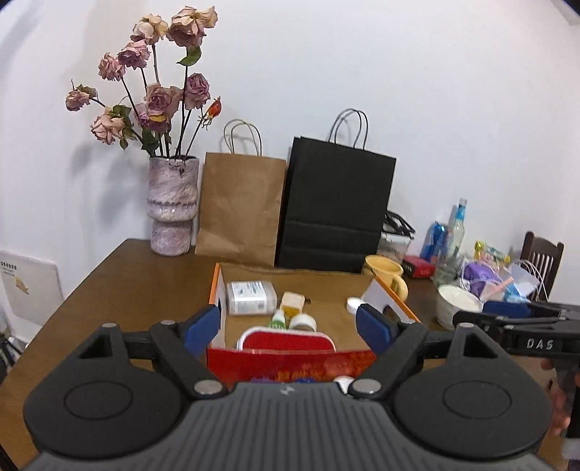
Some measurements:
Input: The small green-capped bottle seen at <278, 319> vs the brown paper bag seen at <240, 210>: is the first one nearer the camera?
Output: Yes
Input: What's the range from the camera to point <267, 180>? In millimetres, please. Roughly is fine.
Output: 651 mm
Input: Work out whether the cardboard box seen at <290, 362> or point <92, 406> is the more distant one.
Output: The cardboard box seen at <290, 362>
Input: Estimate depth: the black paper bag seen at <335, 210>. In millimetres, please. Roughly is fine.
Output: 648 mm
